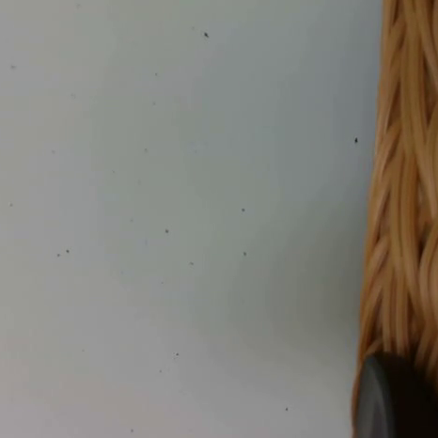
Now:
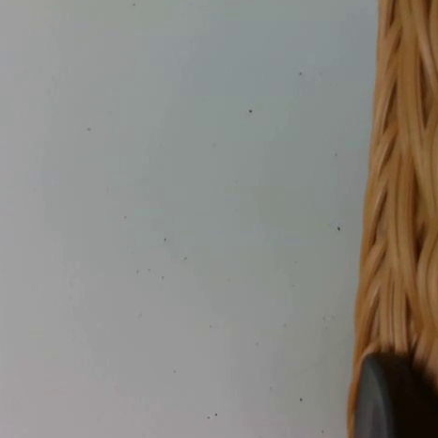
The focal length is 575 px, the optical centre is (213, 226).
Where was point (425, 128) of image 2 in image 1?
moved
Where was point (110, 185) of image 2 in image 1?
out of view
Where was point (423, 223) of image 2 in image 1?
moved
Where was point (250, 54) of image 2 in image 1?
out of view
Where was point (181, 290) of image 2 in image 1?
[10, 108]
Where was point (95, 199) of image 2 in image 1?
out of view
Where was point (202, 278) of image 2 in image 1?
[37, 93]
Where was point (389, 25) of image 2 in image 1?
moved
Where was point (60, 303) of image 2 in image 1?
out of view
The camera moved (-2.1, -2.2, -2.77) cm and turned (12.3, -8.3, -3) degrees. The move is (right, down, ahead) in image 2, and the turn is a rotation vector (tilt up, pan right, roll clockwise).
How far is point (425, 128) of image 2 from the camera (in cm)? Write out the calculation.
Same point in image 1: it moved, so can't triangulate
Depth by eye: about 12.5 cm
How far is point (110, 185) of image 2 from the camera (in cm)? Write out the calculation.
Same point in image 1: out of view, so can't triangulate
Depth by eye: about 20.2 cm
